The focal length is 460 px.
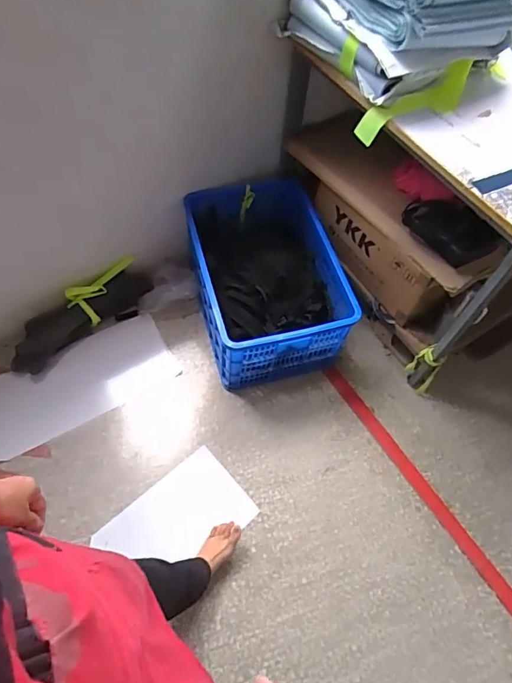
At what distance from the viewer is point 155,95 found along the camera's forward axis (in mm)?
1263

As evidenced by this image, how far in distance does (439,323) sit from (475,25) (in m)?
0.77

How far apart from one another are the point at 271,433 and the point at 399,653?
0.62 meters

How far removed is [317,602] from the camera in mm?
1205

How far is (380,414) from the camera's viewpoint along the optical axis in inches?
58.54

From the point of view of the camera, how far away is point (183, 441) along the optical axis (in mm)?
1384

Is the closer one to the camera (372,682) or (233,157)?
(372,682)

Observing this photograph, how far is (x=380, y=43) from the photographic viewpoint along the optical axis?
1020 mm

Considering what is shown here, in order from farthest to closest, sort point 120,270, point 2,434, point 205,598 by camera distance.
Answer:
point 120,270 > point 2,434 > point 205,598

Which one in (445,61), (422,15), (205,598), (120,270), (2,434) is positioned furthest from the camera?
(120,270)

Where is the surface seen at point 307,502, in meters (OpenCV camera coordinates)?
(0.148, 0.449, 1.322)

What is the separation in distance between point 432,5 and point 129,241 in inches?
43.31

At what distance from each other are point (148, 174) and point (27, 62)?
18.73 inches

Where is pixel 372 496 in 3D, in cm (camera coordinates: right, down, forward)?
(33.9, 43.9, 134.0)

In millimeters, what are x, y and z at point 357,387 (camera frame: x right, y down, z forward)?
(336, 145, 1512)

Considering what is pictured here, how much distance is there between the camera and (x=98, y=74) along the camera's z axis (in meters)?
1.17

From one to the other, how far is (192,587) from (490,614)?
76.9 cm

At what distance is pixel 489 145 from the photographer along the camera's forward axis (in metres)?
1.05

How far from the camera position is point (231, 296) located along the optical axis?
1385 millimetres

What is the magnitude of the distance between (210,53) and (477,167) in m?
0.71

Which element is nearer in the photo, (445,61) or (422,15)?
(422,15)

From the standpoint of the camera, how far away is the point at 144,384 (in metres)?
1.45

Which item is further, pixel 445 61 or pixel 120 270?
pixel 120 270
